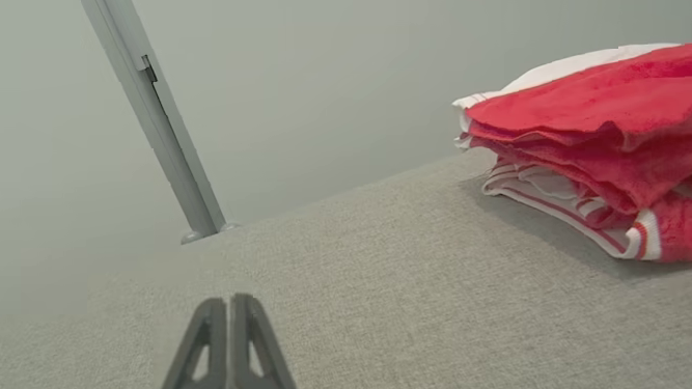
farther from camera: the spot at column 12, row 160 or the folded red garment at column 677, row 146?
The spot at column 12, row 160
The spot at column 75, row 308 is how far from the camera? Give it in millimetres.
Around 383 mm
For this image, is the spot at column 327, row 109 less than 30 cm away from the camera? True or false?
False
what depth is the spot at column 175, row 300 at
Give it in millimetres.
Around 346 mm
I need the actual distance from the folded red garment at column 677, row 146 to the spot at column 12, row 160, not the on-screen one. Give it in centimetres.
Around 76.4 cm
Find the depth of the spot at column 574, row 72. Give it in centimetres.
Around 35.1 cm
